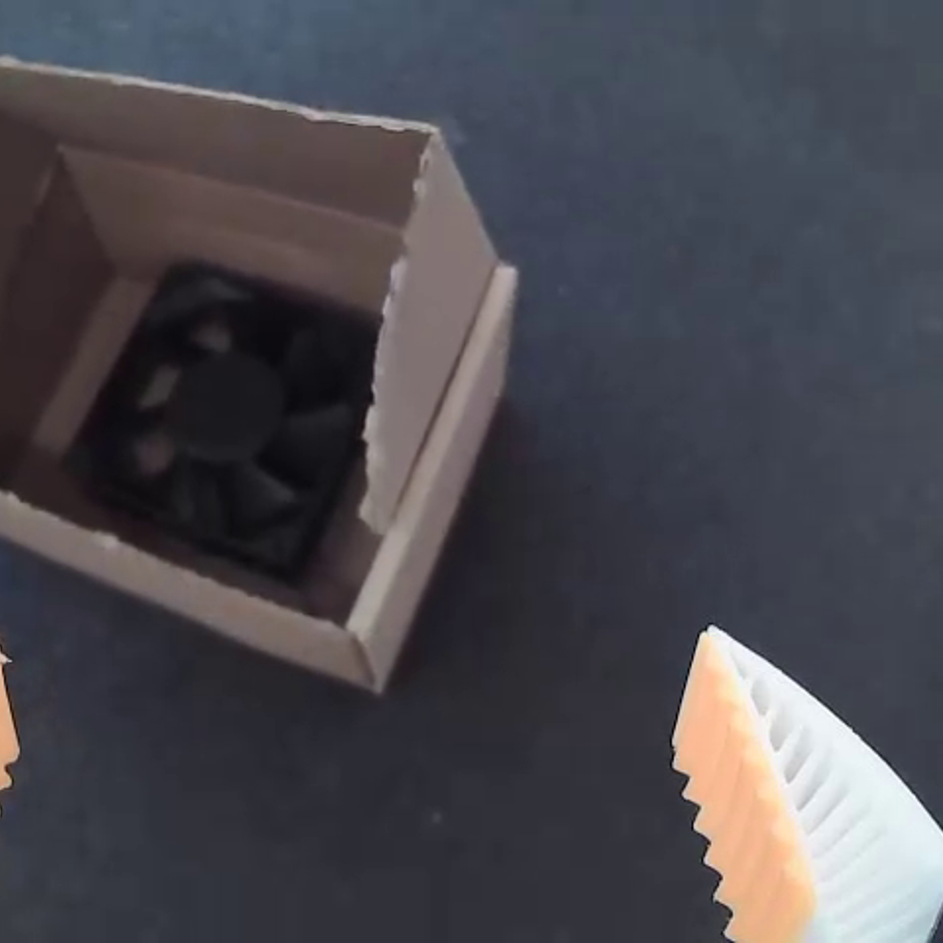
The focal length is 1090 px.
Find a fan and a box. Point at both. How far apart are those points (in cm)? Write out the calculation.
Fan: at (221, 433), depth ~ 37.7 cm
Box: at (28, 197), depth ~ 35.4 cm
Offset in the image plane ~ 10.7 cm
Depth offset = 37.7 - 35.4 = 2.3 cm
Total distance = sqrt(offset in the image plane**2 + depth offset**2) = sqrt(10.7**2 + 2.3**2) = 10.9 cm
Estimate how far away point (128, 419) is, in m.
0.391
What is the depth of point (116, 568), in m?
0.355
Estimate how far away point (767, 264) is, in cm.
41.9
